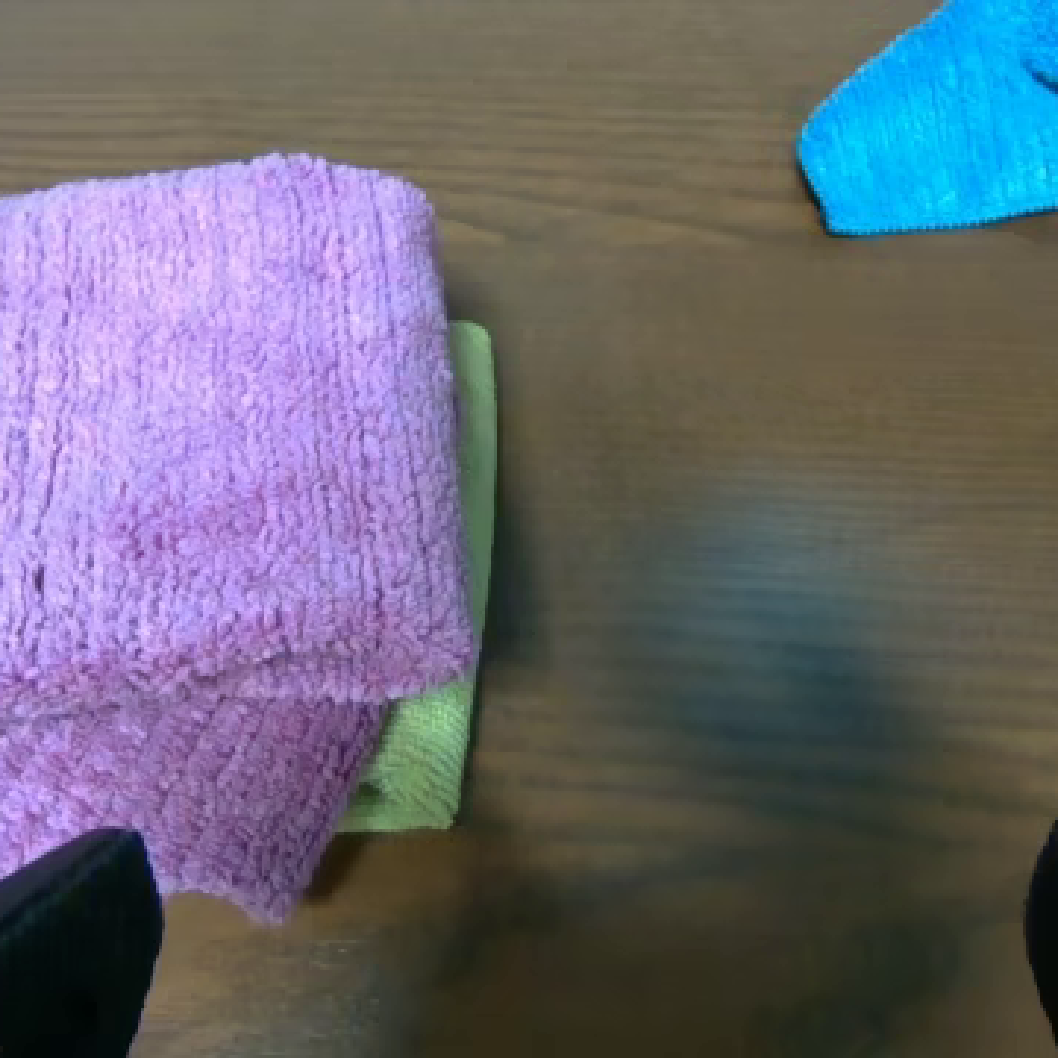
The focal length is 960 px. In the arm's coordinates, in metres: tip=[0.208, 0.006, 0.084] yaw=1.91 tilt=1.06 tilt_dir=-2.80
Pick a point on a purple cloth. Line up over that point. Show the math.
Purple cloth: at (48, 598)
Spot straight below the gripper: (569, 1010)
Gap right in the image ≈ -0.084 m
Gap up in the image ≈ 0.052 m
Image right, in the arm's axes = (cos(yaw), sin(yaw)) = (cos(1.91), sin(1.91)) = (-0.333, 0.943)
Image up, in the arm's axes = (-sin(yaw), cos(yaw)) = (-0.943, -0.333)
Move = gap right × image right + gap up × image up = -0.084 × (-0.333, 0.943) + 0.052 × (-0.943, -0.333) = (-0.021, -0.097) m
New position = tip + move = (0.208, 0.006) + (-0.021, -0.097) = (0.187, -0.091) m
Distance to move = √((-0.021)² + (-0.097)²) = 0.099 m
Lined up before moving (within 0.02 m)? 0.099 ≥ 0.02, so no
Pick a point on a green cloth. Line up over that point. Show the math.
Green cloth: at (407, 797)
Spot straight below the gripper: (569, 1010)
Gap right in the image ≈ -0.032 m
Gap up in the image ≈ 0.037 m
Image right, in the arm's axes = (cos(yaw), sin(yaw)) = (cos(1.91), sin(1.91)) = (-0.333, 0.943)
Image up, in the arm's axes = (-sin(yaw), cos(yaw)) = (-0.943, -0.333)
Move = gap right × image right + gap up × image up = -0.032 × (-0.333, 0.943) + 0.037 × (-0.943, -0.333) = (-0.024, -0.042) m
New position = tip + move = (0.208, 0.006) + (-0.024, -0.042) = (0.184, -0.036) m
Distance to move = √((-0.024)² + (-0.042)²) = 0.048 m
Lined up before moving (within 0.02 m)? 0.048 ≥ 0.02, so no
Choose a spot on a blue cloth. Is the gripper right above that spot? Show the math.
Blue cloth: at (950, 145)
Spot straight below the gripper: (569, 1010)
Gap right in the image ≈ 0.114 m
Gap up in the image ≈ 0.236 m
Image right, in the arm's axes = (cos(yaw), sin(yaw)) = (cos(1.91), sin(1.91)) = (-0.333, 0.943)
Image up, in the arm's axes = (-sin(yaw), cos(yaw)) = (-0.943, -0.333)
Move = gap right × image right + gap up × image up = 0.114 × (-0.333, 0.943) + 0.236 × (-0.943, -0.333) = (-0.261, 0.029) m
New position = tip + move = (0.208, 0.006) + (-0.261, 0.029) = (-0.053, 0.035) m
Distance to move = √((-0.261)² + 0.029²) = 0.263 m
Lined up (within 0.02 m)? 0.263 ≥ 0.02, so no
